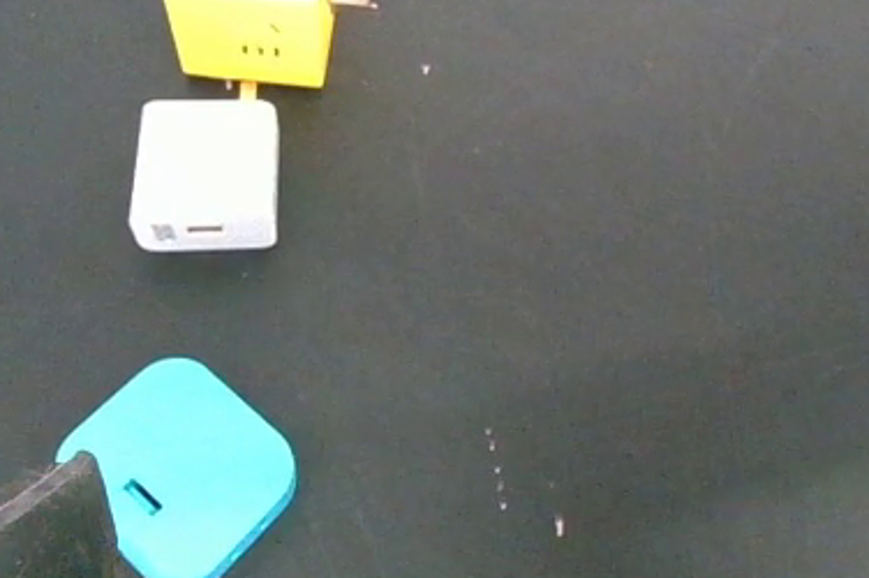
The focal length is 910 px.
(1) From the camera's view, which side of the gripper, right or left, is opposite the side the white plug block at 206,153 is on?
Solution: Right.
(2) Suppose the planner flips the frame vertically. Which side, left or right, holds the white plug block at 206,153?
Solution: Left.
